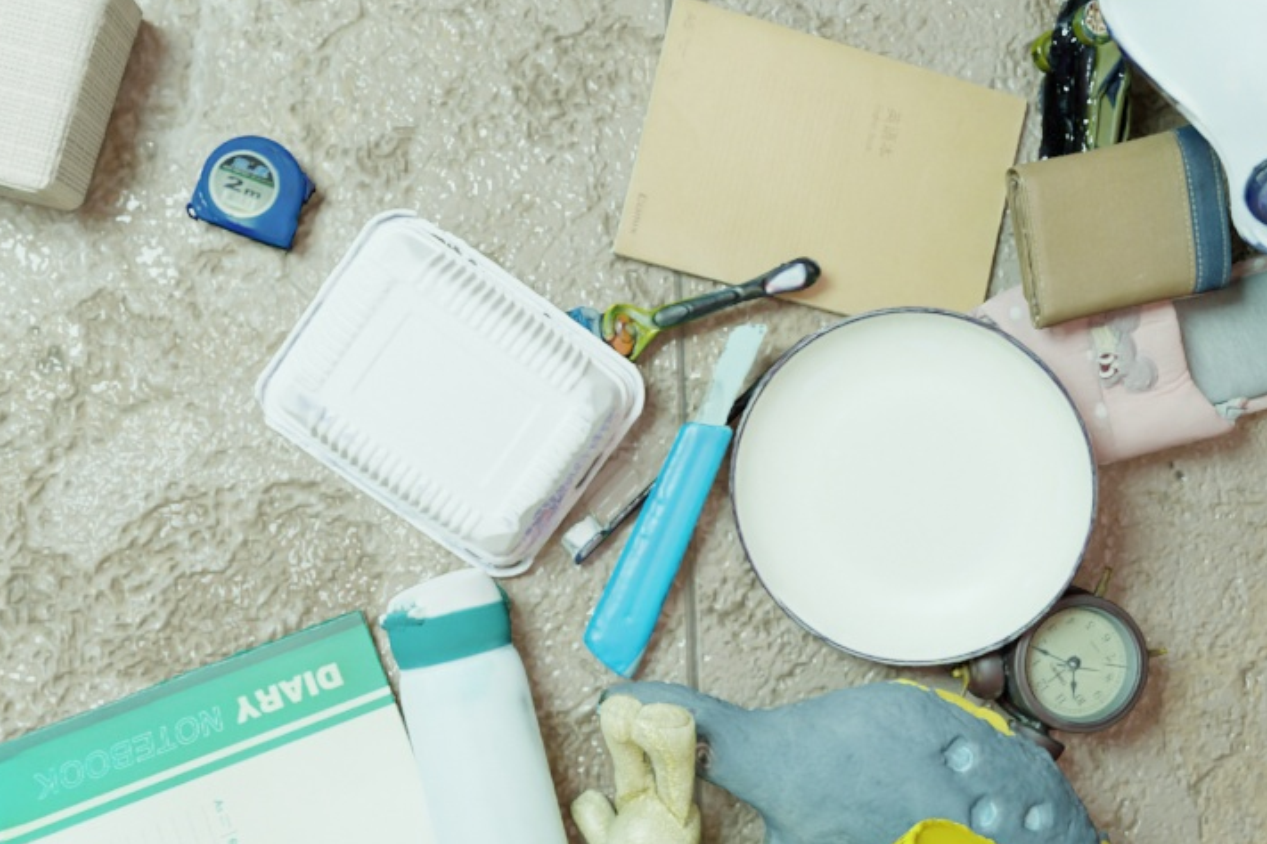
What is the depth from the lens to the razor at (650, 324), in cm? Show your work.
Edges: (572, 319), (819, 264)
Real size across the line of sight ≈ 13.6 cm
Size in the image = √((819 - 572)² + (319 - 264)²) = 253 px
Focal length ≈ 1640 px
Distance = focal length × real size / size in the image = 1640 × 13.6 / 253 = 88.2 cm
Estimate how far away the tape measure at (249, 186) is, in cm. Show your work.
Edges: (202, 166), (304, 206)
Real size across the line of sight ≈ 5.7 cm
Size in the image = √((304 - 202)² + (206 - 166)²) = 110 px
Distance = focal length × real size / size in the image = 1640 × 5.7 / 110 = 85.0 cm
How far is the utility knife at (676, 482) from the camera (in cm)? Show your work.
Edges: (758, 323), (602, 664)
Real size across the line of sight ≈ 20.0 cm
Size in the image = √((758 - 602)² + (664 - 323)²) = 375 px
Distance = focal length × real size / size in the image = 1640 × 20.0 / 375 = 87.5 cm
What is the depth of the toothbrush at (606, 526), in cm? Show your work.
Edges: (565, 552), (761, 376)
Real size across the line of sight ≈ 14.3 cm
Size in the image = √((761 - 565)² + (552 - 376)²) = 263 px
Distance = focal length × real size / size in the image = 1640 × 14.3 / 263 = 89.2 cm
